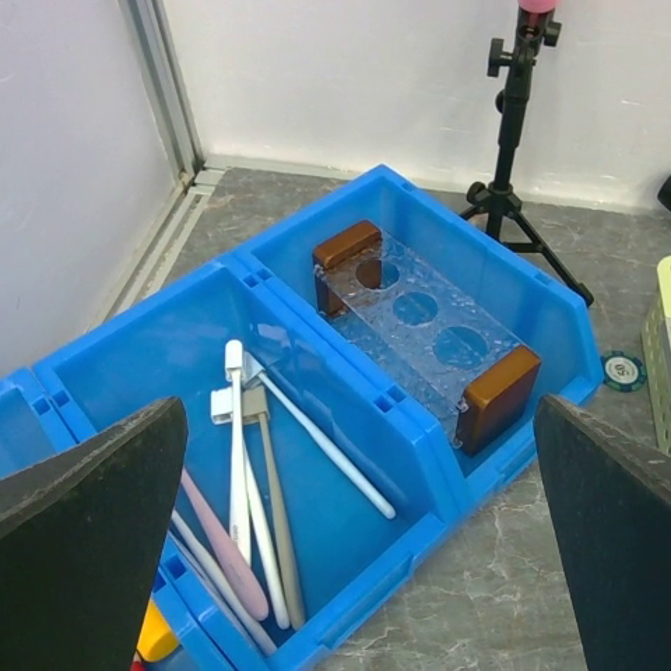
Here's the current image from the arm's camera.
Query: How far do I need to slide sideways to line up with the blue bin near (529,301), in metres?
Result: Right 0.119m
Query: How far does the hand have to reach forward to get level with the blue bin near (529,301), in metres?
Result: 0.212m
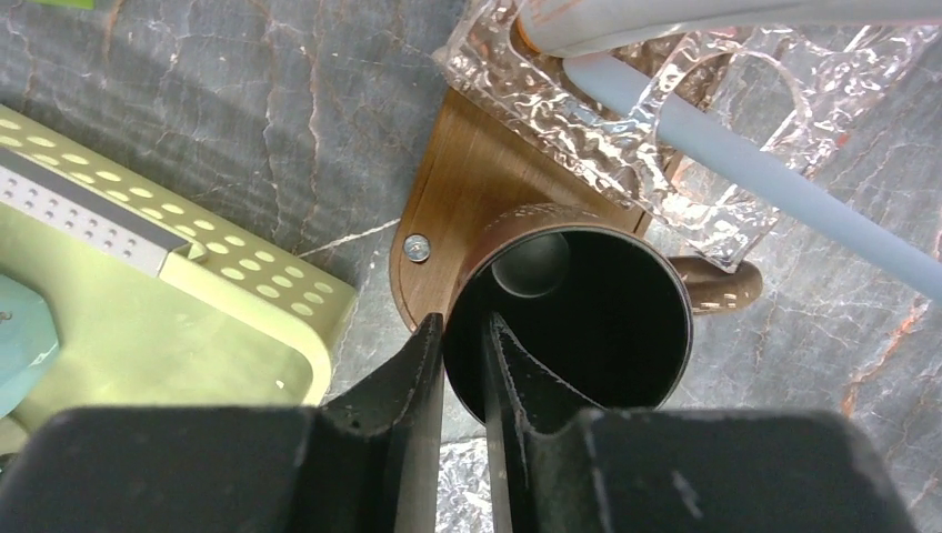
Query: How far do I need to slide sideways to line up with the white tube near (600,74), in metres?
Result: Right 0.034m
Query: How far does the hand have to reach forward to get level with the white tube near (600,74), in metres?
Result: 0.029m
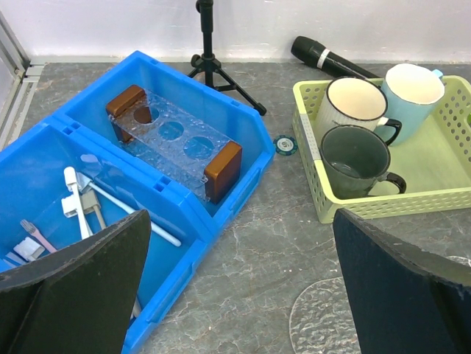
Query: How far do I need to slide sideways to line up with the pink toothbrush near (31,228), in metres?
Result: Left 0.268m
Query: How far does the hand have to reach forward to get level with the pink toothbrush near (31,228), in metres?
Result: 0.125m
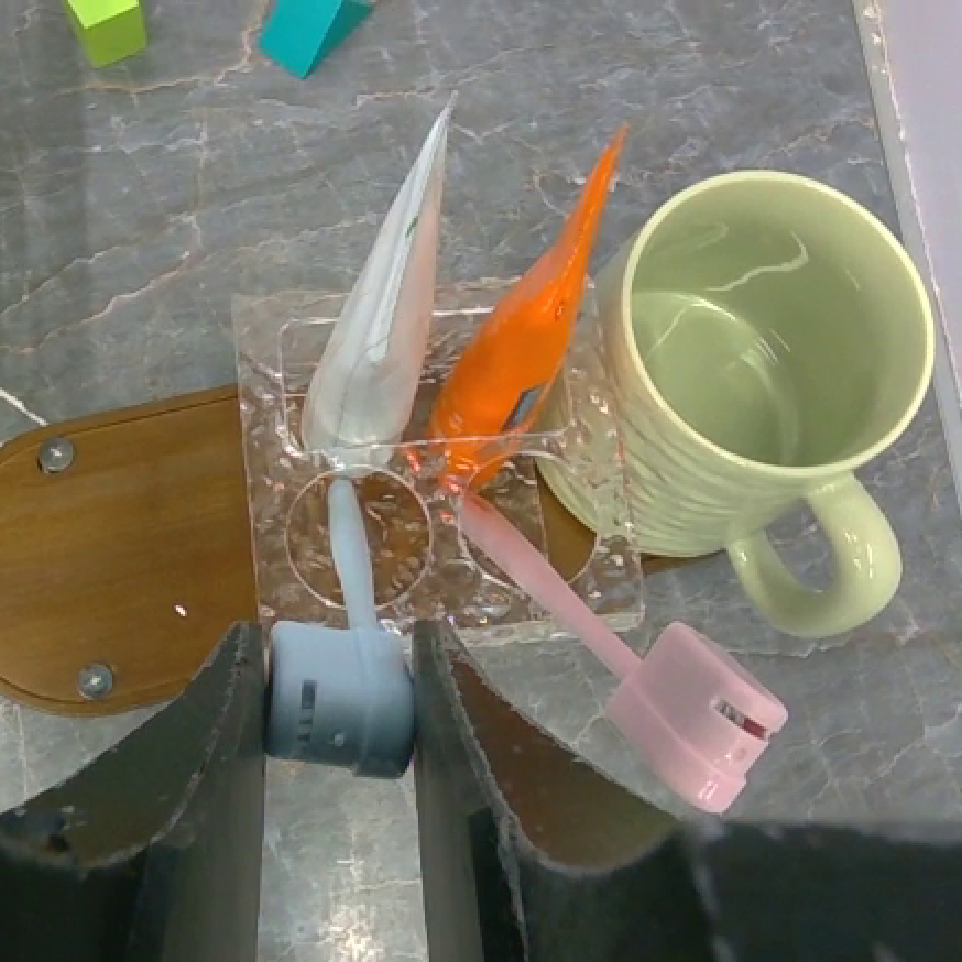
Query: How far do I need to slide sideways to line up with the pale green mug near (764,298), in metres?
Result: Right 0.141m
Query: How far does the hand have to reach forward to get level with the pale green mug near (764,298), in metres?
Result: 0.183m
